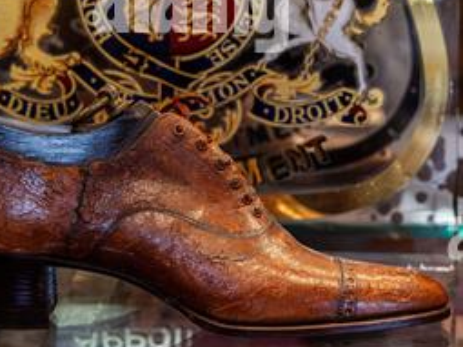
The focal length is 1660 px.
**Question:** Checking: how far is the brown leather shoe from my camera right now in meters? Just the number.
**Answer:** 0.823

